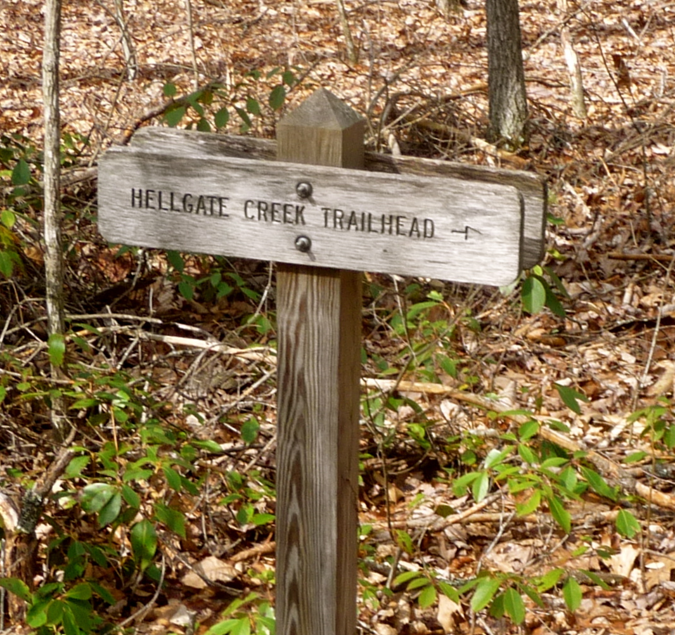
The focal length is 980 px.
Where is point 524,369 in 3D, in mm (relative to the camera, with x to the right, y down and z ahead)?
(1064, 298, 5585)

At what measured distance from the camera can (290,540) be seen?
8.25 feet

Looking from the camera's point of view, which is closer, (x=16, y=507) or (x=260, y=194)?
(x=260, y=194)

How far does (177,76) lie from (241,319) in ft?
17.4

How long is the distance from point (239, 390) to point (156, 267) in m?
1.73

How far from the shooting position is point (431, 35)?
1239cm

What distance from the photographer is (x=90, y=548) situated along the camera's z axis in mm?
3391

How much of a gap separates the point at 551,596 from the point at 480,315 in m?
1.62

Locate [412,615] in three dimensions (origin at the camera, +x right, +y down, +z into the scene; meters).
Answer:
(0.29, 1.16, 3.81)

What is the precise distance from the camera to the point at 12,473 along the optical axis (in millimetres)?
3856

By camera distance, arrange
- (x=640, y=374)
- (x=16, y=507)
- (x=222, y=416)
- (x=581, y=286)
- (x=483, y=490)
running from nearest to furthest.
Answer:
(x=483, y=490) < (x=16, y=507) < (x=222, y=416) < (x=640, y=374) < (x=581, y=286)

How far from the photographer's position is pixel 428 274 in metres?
2.20

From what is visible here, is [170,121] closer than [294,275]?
No

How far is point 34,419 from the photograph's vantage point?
4605 millimetres

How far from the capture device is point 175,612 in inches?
148

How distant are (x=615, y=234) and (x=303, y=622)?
202 inches

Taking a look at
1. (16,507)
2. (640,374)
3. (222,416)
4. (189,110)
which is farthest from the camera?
(189,110)

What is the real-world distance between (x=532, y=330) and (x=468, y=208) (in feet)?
12.8

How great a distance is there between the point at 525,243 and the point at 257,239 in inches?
24.2

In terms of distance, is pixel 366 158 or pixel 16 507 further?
pixel 16 507

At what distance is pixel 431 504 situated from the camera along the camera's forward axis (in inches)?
174

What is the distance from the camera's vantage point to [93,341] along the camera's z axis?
16.9 feet

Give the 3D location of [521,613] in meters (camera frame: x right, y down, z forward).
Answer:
(0.54, 0.87, 2.91)
